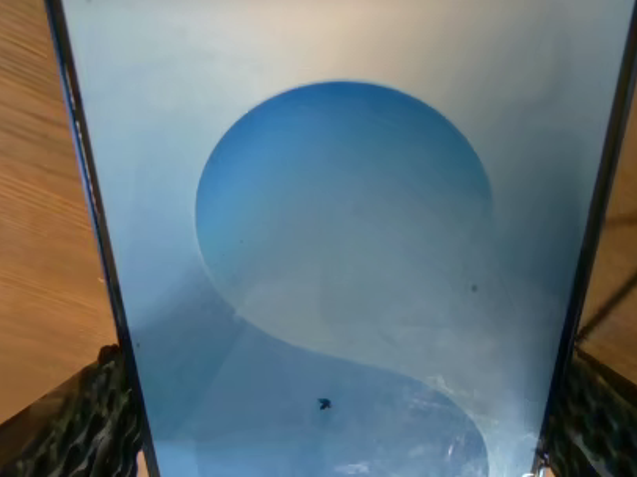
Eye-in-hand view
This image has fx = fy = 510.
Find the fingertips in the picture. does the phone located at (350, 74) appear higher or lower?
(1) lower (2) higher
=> 2
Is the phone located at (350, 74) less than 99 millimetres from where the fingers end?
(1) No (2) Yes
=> 2
